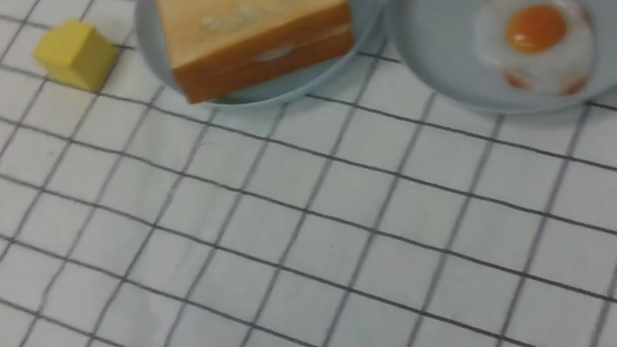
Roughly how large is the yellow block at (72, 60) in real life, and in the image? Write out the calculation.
Physical size: about 4.8 cm
Edge pixels: (60, 82), (92, 26)
Size in pixels = sqrt((92 - 60)^2 + (82 - 26)^2) = 64 px
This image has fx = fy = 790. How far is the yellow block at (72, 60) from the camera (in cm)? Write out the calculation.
Depth = focal length * physical size / size in pixels = 790 * 4.8 / 64 = 59.2 cm
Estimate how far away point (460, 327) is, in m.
0.454
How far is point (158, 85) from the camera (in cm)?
57.1
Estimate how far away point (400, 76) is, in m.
0.528
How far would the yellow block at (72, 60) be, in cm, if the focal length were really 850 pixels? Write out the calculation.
Depth = focal length * physical size / size in pixels = 850 * 4.8 / 64 = 63.8 cm
